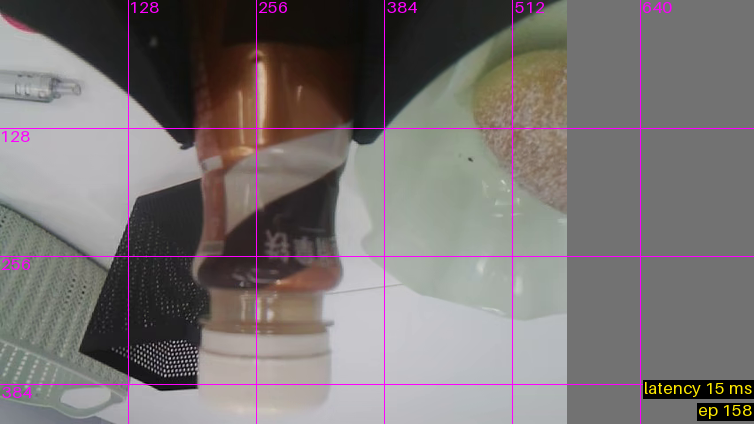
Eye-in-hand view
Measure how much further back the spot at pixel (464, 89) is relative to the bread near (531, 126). 3.5 cm
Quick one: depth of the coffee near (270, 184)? 9.2 cm
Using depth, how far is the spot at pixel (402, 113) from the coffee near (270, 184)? 13.0 cm
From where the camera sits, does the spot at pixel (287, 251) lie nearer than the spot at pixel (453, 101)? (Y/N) Y
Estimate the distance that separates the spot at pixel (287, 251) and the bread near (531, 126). 12.7 cm
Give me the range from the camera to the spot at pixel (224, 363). 9.2 cm
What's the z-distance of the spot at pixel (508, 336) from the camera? 41.3 cm
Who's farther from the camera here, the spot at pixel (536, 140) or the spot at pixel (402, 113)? The spot at pixel (402, 113)
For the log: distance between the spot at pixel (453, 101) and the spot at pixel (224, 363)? 17.1 cm
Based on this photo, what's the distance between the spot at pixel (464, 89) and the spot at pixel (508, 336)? 29.9 cm
